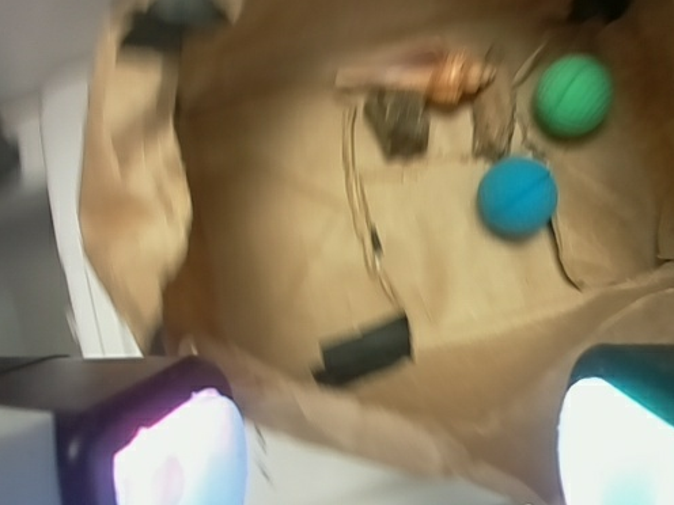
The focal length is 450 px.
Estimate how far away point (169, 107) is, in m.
0.146
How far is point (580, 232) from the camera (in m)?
0.240
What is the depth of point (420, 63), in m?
0.237
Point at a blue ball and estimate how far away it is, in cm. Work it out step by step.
Position in the image: (517, 197)
Edges: (477, 198), (556, 198)
Apparent size = 556 - 477 = 79 px
Real size: about 3.8 cm
Depth = focal length * real size / apparent size = 450 * 3.8 / 79 = 21.6 cm
